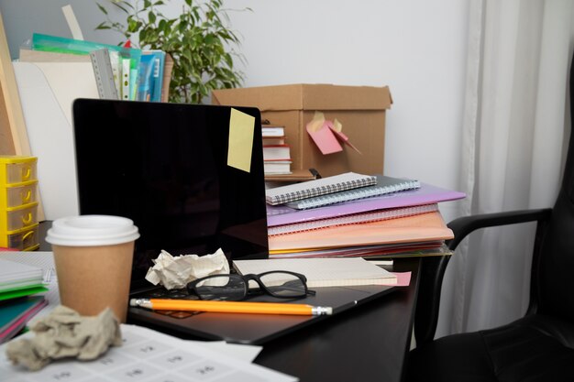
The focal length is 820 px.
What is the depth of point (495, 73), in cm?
158.6
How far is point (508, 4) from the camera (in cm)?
154.9
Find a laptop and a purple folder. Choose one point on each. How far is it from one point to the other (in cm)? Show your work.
Laptop: pixel (185, 203), depth ≈ 93.6 cm
Purple folder: pixel (362, 205), depth ≈ 107.2 cm
Gap across the image ≈ 21.4 cm
Depth gap = 107.2 - 93.6 = 13.6 cm
Distance = sqrt(gap across the image^2 + depth gap^2) = sqrt(21.4^2 + 13.6^2) = 25.4 cm
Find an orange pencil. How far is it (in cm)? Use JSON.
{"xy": [230, 306], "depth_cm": 80.4}
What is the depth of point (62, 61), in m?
1.218
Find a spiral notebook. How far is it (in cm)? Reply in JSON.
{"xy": [352, 218], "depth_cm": 107.5}
